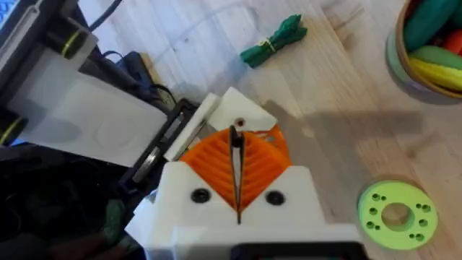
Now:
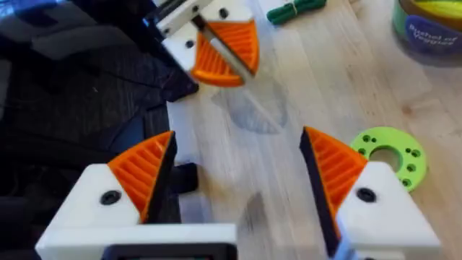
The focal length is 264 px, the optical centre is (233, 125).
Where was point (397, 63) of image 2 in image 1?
[396, 102]
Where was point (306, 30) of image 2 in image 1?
[289, 68]
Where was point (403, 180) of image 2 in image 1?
[416, 236]
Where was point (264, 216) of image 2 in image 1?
out of view
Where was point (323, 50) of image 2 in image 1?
[312, 92]
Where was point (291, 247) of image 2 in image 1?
out of view
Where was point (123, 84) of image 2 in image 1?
hidden
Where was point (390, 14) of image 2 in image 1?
[382, 40]
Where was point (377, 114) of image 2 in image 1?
[381, 163]
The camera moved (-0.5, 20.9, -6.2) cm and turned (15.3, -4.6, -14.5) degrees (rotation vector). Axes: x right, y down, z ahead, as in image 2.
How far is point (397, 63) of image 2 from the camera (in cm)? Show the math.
In image 1: (396, 102)
Lens distortion: small
Corrected for the turn = (396, 102) rotated by (-15.3, 4.6, 14.5) degrees = (425, 222)
Disparity in y = 222 - 63 = 159 px
Pixels from centre = 222 - 125 = 97 px
Depth = (focal length · move down - pixels from centre · move ahead) / disparity = (264 · 20.9 - 97 · (-6.2)) / 159 = (5517.6 - (-601.4)) / 159 = 6119 / 159 = 38.5 cm
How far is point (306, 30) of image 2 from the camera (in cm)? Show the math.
In image 1: (289, 68)
Lens distortion: small
Corrected for the turn = (289, 68) rotated by (-15.3, 4.6, 14.5) degrees = (314, 157)
Disparity in y = 157 - 30 = 127 px
Pixels from centre = 157 - 125 = 32 px
Depth = (focal length · move down - pixels from centre · move ahead) / disparity = (264 · 20.9 - 32 · (-6.2)) / 127 = (5517.6 - (-198.4)) / 127 = 5716 / 127 = 45.0 cm
